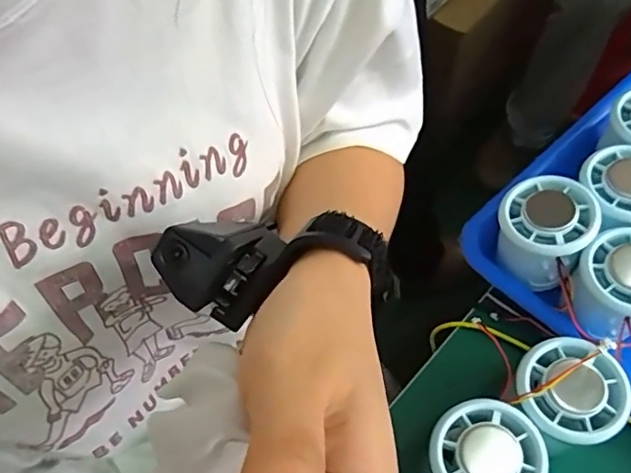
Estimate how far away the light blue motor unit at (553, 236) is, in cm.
34.5
